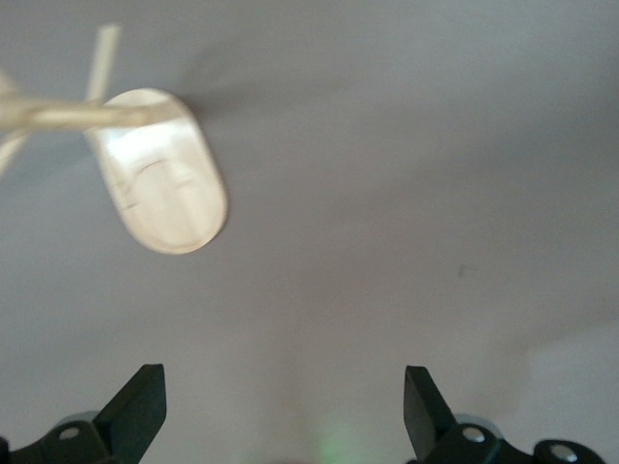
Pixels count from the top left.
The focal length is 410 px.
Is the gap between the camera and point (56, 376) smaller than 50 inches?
yes
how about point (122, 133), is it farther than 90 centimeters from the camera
no
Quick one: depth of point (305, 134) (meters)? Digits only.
0.542
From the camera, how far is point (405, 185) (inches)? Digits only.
22.3
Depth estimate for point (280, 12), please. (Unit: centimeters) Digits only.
50.3
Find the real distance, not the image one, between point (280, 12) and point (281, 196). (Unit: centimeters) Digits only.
23.1
